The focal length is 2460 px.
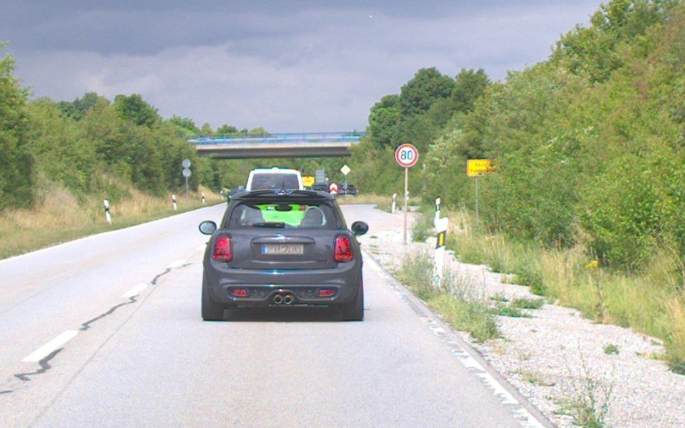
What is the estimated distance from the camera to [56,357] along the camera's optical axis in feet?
69.4

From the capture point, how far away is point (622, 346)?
994 inches

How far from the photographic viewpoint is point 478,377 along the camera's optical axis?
1925cm

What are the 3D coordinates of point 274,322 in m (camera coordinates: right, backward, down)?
(-0.74, -26.54, 1.17)

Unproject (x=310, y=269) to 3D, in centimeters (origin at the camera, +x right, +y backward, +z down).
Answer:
(-32, -2502, 56)

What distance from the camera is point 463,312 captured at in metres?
28.4

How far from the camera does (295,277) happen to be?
25.1 m

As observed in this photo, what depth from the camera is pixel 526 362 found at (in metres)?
21.5

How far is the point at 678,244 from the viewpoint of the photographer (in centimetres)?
3723

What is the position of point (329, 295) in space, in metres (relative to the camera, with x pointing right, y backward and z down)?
(-0.13, -24.98, 0.82)

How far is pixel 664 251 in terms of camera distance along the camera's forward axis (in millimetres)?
37117

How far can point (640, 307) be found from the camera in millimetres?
32249
